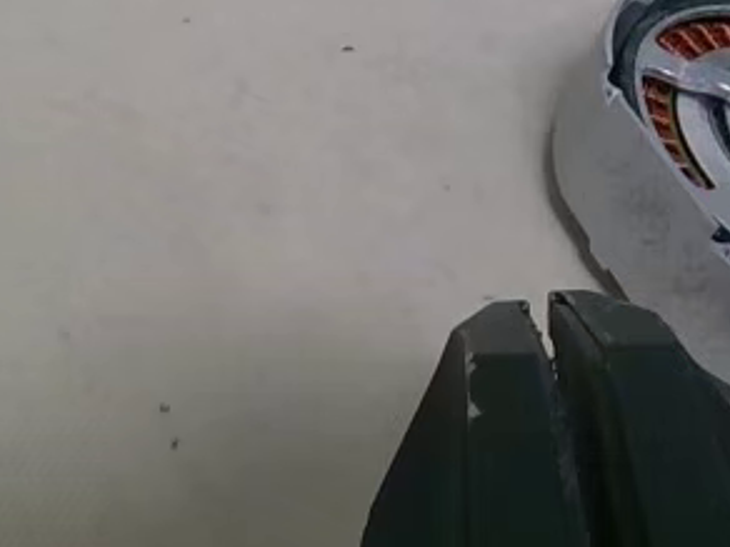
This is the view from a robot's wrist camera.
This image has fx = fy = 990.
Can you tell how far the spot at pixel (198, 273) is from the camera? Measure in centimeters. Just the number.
13.2
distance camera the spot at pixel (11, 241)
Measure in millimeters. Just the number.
128
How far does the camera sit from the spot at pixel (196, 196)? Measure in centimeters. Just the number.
13.9
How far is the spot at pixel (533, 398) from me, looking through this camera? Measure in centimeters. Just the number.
7.7
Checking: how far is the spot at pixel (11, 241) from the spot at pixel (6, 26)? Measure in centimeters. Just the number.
3.7
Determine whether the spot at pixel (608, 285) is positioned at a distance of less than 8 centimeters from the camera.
no
